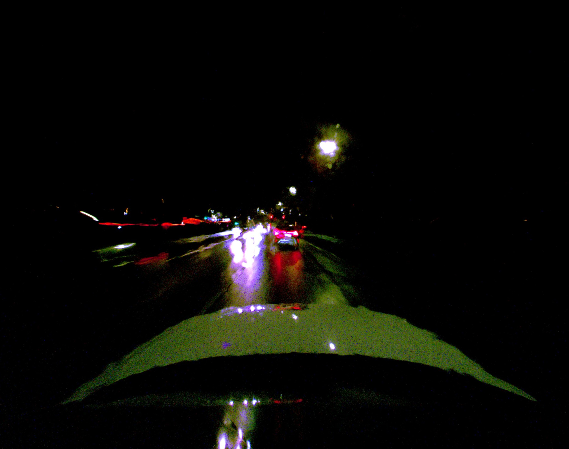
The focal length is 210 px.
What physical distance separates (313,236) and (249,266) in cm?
1797

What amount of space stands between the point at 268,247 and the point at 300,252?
203 centimetres

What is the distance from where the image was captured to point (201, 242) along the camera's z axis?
17.3 m

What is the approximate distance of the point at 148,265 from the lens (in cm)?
420

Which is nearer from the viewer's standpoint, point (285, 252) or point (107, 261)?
point (107, 261)

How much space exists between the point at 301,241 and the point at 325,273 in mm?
6658

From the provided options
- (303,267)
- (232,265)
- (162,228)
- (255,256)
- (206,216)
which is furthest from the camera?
(206,216)

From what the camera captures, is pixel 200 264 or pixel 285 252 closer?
pixel 200 264

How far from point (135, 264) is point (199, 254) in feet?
24.5

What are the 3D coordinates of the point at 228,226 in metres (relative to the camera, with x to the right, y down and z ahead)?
(-14.88, 0.84, 52.77)

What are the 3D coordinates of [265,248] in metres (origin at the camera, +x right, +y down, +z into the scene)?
(-1.41, 1.56, 13.15)

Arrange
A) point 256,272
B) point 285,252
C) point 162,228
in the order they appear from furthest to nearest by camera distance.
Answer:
point 162,228 → point 285,252 → point 256,272

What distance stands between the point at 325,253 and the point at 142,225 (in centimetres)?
1443

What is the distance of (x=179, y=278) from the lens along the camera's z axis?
19.9 feet

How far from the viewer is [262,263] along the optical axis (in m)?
8.22

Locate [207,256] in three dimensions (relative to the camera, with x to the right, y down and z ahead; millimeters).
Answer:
(-3921, 1601, 10246)

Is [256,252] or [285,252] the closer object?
[256,252]

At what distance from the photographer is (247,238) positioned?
70.3 feet

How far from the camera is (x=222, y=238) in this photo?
2259 cm

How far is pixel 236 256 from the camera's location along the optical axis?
10.4 metres

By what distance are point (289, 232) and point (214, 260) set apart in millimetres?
5371

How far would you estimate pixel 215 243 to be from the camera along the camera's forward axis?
57.6 feet

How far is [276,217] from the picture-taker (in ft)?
111
